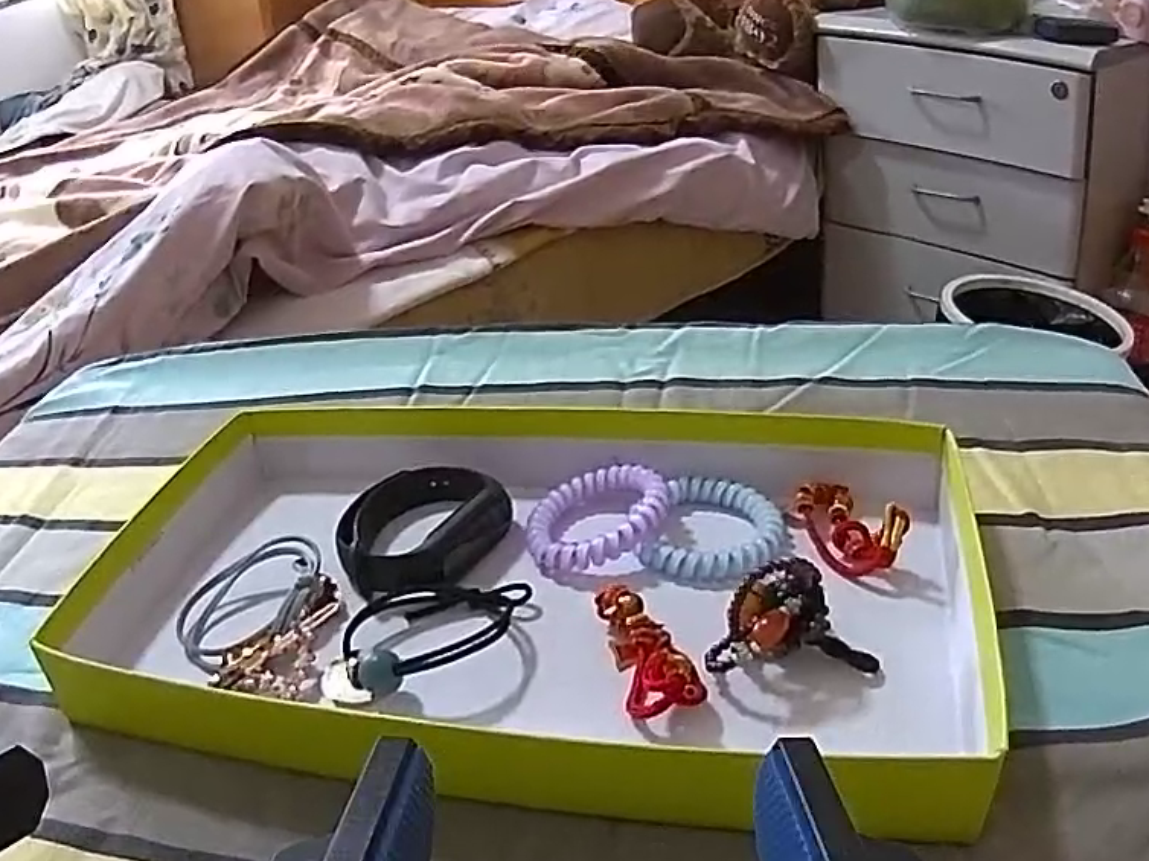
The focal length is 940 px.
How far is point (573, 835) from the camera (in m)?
0.229
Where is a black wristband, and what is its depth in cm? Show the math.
Location: (480, 508)
Edges: (336, 545), (513, 512)
Size in pixels = sqrt((513 - 336)^2 + (545 - 512)^2) = 180 px
Real size: about 6.2 cm
Distance = focal length * real size / size in pixels = 940 * 6.2 / 180 = 32.4 cm
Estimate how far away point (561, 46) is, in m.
1.327
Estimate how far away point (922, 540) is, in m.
0.309
